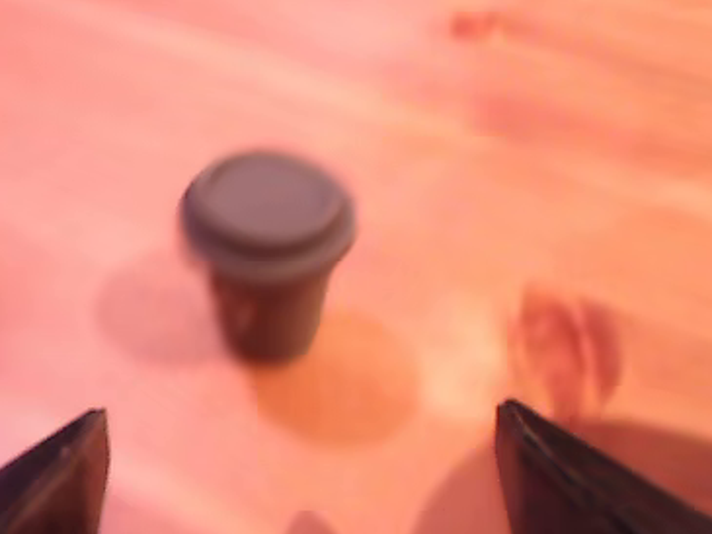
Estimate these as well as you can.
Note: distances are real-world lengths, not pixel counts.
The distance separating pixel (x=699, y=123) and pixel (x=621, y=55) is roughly 3.8 centimetres.
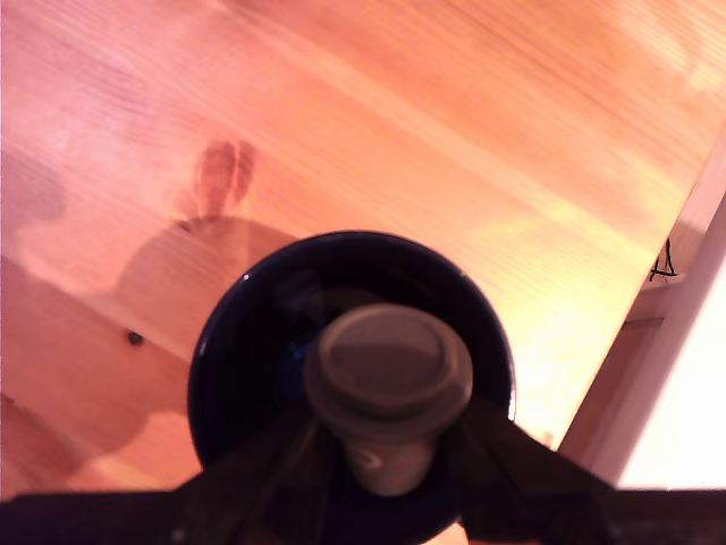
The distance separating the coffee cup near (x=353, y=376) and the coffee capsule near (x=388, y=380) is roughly 0.7 centimetres.
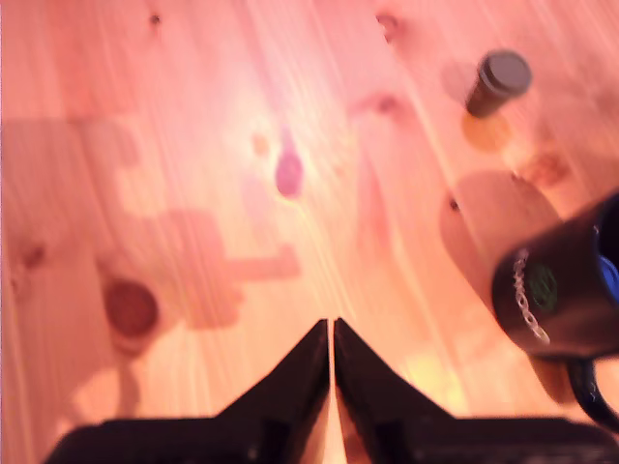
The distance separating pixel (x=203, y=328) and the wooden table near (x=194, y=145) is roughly 12.3 centimetres.
